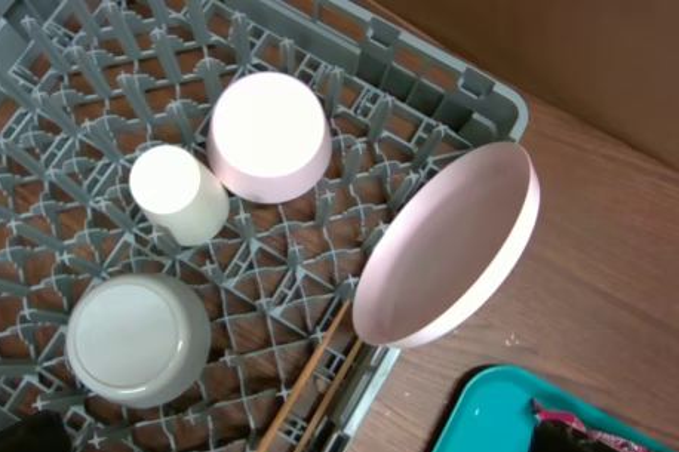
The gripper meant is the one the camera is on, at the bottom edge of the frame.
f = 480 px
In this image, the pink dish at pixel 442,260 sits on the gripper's right.
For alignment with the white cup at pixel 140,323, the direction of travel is left.
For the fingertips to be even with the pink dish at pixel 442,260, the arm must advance 28.0 cm.
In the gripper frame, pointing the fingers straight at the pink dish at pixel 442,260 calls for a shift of 11.3 cm right and 9.3 cm down.
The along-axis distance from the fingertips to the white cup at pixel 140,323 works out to 24.9 cm.
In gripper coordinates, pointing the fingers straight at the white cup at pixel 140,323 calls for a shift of 12.6 cm left and 13.3 cm down.
